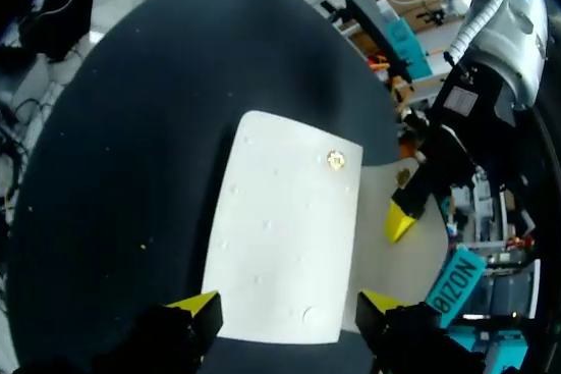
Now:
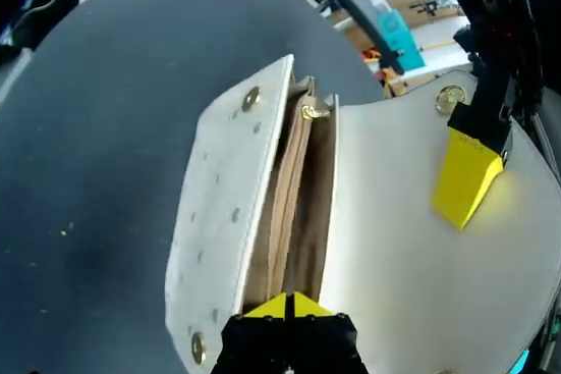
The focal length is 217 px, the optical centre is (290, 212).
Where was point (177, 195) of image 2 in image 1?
hidden
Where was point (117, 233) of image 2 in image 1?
[196, 245]
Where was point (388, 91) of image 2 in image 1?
[394, 95]
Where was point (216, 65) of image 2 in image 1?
[264, 95]
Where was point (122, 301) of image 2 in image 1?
hidden
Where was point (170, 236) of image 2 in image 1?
hidden
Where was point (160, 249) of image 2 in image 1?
hidden
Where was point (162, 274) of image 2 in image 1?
hidden
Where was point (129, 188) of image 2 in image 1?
[205, 206]
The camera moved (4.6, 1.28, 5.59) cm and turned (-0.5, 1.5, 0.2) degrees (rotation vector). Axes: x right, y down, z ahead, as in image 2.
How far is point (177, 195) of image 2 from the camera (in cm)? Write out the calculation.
Same point in image 1: hidden, so can't triangulate
Depth by eye ≈ 17.5 cm
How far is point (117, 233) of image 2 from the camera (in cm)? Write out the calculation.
Same point in image 1: (196, 245)
Lens distortion: too large to triangulate
Depth by eye ≈ 13.5 cm
